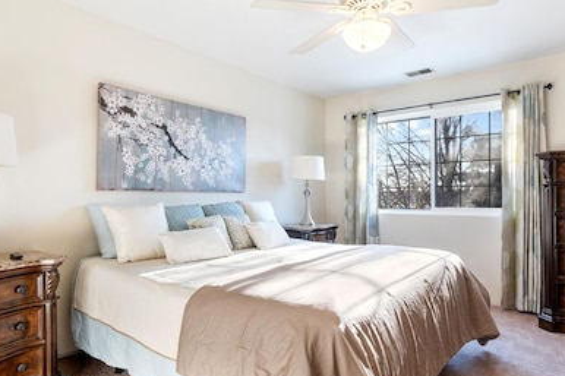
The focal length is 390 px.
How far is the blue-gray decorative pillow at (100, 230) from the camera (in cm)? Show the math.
Opposite edges: (94, 203), (109, 258)
Real size ≈ 40.4 cm
Apparent size = √((109 - 94)² + (258 - 203)²) = 57 px
Distance = focal length × real size / apparent size = 390 × 40.4 / 57 = 276.4 cm
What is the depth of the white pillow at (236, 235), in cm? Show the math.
Opposite edges: (232, 216), (242, 249)
Real size ≈ 29.4 cm
Apparent size = √((242 - 232)² + (249 - 216)²) = 34 px
Distance = focal length × real size / apparent size = 390 × 29.4 / 34 = 337.2 cm
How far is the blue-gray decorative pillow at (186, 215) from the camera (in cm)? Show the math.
Opposite edges: (166, 218), (204, 215)
Real size ≈ 31.2 cm
Apparent size = √((204 - 166)² + (218 - 215)²) = 38 px
Distance = focal length × real size / apparent size = 390 × 31.2 / 38 = 320.2 cm
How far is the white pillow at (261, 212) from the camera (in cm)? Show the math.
Opposite edges: (240, 202), (277, 220)
Real size ≈ 39.6 cm
Apparent size = √((277 - 240)² + (220 - 202)²) = 41 px
Distance = focal length × real size / apparent size = 390 × 39.6 / 41 = 376.7 cm
